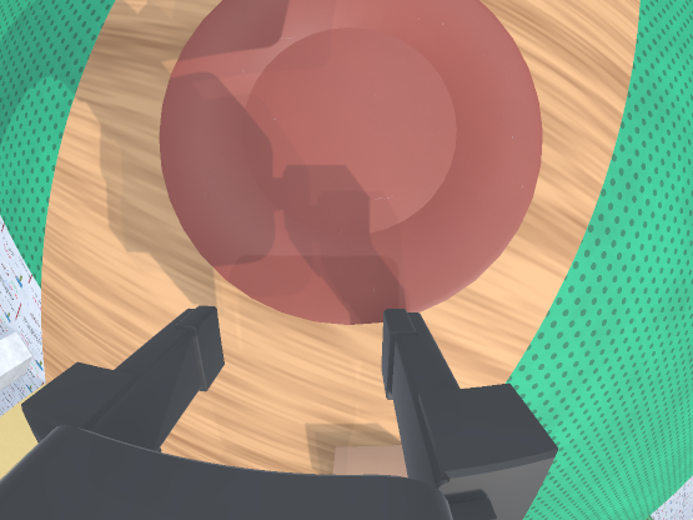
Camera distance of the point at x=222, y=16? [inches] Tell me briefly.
From the lens, the point at x=222, y=16 is about 4.2 in away.
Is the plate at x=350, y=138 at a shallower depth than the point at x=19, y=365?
yes
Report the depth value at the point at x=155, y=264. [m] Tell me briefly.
The point at x=155, y=264 has a depth from the camera of 0.149 m.
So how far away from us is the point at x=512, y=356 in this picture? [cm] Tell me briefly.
The estimated depth of the point at x=512, y=356 from the camera is 15.3 cm.
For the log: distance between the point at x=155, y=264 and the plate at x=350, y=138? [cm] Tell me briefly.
A string stretched from the point at x=155, y=264 to the plate at x=350, y=138 would measure 11.2 cm.
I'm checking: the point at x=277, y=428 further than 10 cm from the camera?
yes
